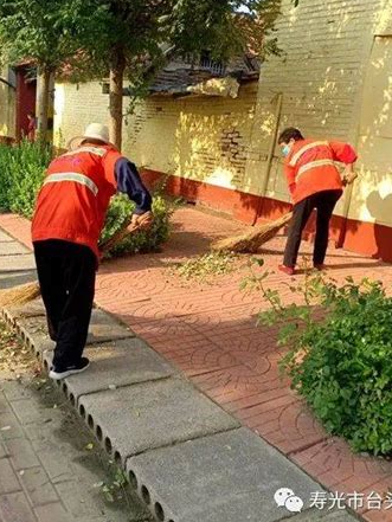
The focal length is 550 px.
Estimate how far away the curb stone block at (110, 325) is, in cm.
438.7
